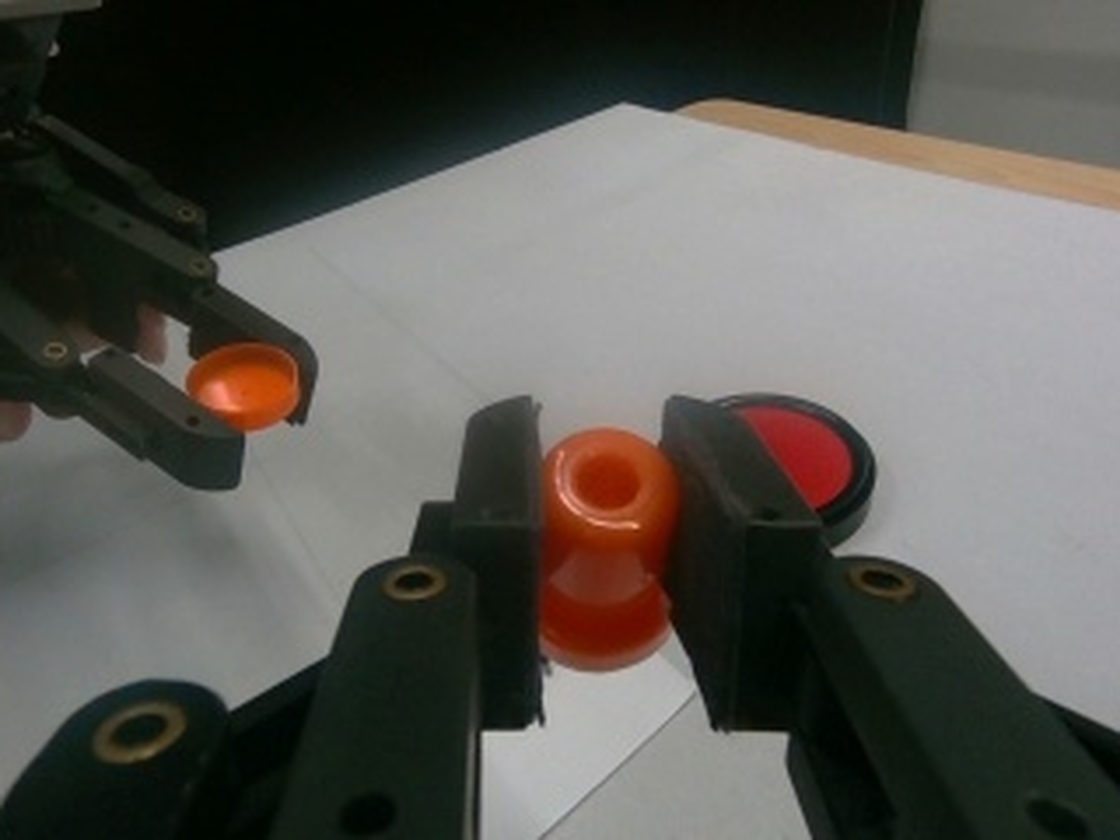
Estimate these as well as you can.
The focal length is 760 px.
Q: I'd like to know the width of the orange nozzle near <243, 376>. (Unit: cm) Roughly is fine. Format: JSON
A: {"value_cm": 3}
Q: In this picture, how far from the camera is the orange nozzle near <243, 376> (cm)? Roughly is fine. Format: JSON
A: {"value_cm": 19}
